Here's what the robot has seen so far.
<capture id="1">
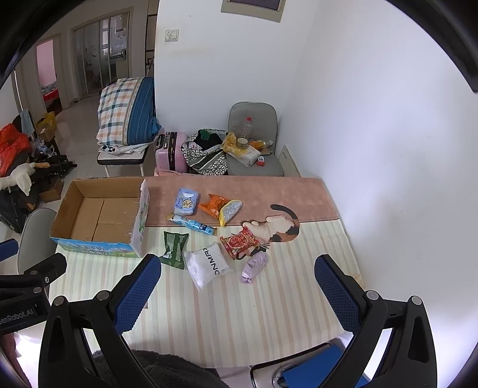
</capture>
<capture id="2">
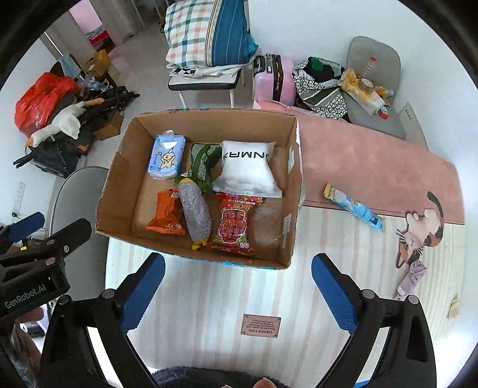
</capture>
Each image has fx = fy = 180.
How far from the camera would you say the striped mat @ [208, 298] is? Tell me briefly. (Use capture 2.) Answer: Maybe 33.5 cm.
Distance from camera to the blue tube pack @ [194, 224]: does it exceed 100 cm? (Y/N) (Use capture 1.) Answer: N.
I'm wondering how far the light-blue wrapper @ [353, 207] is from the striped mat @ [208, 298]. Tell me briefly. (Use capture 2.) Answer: I get 35.4 cm.
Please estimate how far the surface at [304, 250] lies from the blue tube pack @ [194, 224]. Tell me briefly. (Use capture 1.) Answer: Around 41.2 cm.
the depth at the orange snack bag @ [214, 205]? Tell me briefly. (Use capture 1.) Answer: Roughly 65.3 cm.
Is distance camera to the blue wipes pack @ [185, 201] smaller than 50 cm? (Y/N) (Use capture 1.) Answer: N.
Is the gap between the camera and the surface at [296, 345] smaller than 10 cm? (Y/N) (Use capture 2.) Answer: N.
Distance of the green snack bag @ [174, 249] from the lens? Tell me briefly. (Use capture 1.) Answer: The depth is 52.1 cm.
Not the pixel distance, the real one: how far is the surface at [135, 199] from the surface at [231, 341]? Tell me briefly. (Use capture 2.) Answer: About 38.6 cm.
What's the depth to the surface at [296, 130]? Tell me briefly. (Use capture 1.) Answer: Its depth is about 117.7 cm.
